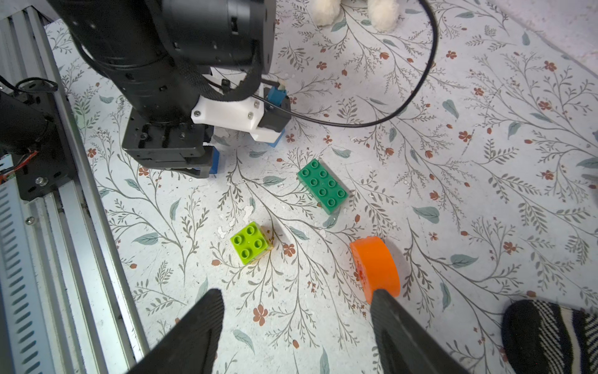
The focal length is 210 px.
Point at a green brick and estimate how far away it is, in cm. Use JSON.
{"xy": [322, 187], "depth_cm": 26.3}
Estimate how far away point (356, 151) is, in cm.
29.9
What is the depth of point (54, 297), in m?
0.254
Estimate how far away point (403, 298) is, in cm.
24.0
